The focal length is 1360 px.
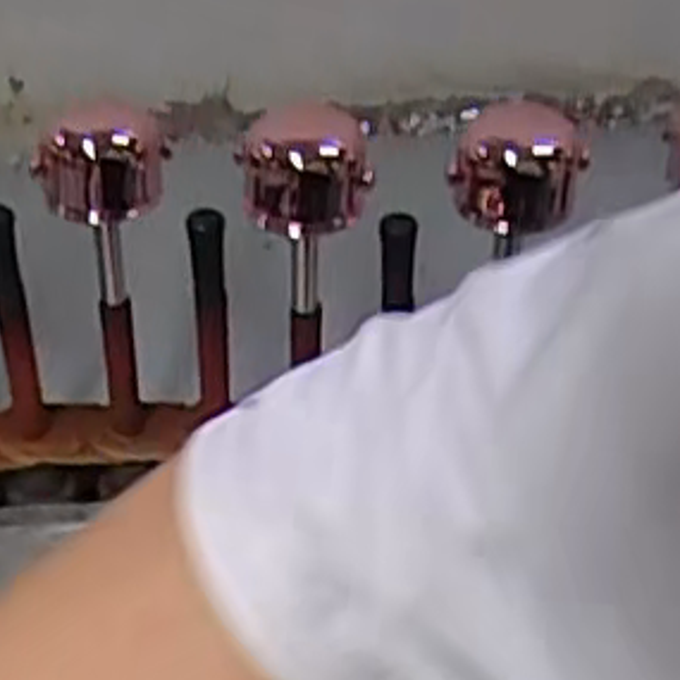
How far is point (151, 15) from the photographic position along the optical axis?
3.279 ft

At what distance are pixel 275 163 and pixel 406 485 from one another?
41.3 centimetres

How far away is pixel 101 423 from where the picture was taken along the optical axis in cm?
77.2

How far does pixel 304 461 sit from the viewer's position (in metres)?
0.260

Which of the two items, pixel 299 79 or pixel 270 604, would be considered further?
pixel 299 79

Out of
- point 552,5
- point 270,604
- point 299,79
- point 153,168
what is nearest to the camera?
point 270,604

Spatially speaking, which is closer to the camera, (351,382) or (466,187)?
(351,382)

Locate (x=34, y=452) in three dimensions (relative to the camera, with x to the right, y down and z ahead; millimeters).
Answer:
(-169, 62, 749)

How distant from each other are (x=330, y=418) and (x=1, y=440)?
1.715ft

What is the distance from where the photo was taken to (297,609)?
25.6 cm

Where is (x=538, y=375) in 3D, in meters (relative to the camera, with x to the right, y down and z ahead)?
(0.034, 0.006, 0.232)

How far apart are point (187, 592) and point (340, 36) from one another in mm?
814

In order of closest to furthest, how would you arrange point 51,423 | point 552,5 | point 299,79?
point 51,423, point 552,5, point 299,79

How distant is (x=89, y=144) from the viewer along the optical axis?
2.082 ft

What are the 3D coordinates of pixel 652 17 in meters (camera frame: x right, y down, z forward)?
(0.224, -0.231, 0.988)

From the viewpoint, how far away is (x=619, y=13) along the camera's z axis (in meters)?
0.966

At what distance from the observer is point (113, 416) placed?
771mm

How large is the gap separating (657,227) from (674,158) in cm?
44.8

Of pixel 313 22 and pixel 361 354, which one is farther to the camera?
pixel 313 22

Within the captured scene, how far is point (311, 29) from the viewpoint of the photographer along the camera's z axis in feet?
3.325

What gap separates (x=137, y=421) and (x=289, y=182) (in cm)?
19.7

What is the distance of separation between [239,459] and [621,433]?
0.084m

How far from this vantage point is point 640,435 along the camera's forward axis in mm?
213
